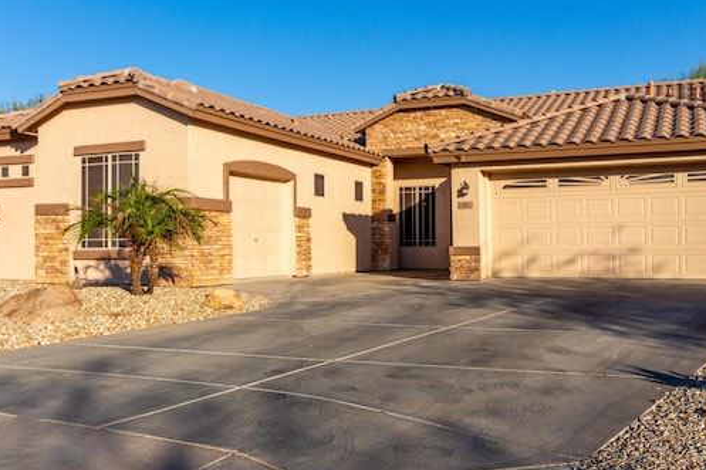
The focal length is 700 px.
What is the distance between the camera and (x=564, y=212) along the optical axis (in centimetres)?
1629

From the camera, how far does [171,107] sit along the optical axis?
593 inches

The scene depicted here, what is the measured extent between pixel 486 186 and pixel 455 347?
9461 mm

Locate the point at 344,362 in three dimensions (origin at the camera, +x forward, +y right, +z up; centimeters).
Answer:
(755, -9, -138)

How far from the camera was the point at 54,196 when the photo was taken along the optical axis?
1736cm

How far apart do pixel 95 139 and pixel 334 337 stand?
33.1 ft

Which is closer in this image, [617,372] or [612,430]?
[612,430]

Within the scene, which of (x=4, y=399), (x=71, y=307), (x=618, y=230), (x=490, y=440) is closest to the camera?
(x=490, y=440)

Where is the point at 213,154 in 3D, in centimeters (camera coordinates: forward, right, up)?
(1588, -314, 183)

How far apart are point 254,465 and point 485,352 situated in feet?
12.7

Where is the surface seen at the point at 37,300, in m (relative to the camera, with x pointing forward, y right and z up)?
(10.90, -4.82, -1.00)

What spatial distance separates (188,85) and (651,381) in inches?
563

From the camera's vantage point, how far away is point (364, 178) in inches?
878

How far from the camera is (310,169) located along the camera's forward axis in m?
19.4

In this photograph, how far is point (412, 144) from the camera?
22.0 m

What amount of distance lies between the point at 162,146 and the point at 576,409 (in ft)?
39.9

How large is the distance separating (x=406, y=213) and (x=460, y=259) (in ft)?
20.5

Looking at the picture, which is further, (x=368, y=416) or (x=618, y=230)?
(x=618, y=230)

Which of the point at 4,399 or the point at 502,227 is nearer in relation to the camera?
the point at 4,399

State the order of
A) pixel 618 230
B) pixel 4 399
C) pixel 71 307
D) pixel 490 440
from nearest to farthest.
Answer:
pixel 490 440 < pixel 4 399 < pixel 71 307 < pixel 618 230

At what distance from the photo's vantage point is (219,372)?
7276 mm

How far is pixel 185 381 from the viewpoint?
22.8ft

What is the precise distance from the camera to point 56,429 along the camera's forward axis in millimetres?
5439
